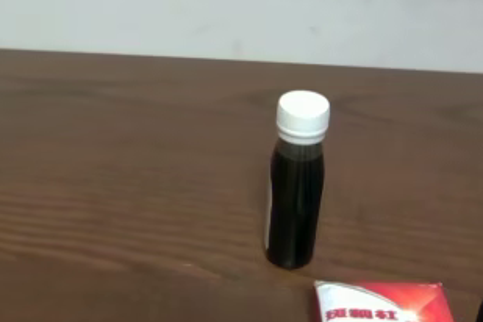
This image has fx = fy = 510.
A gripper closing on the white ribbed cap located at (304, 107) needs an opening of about 2.9 centimeters.
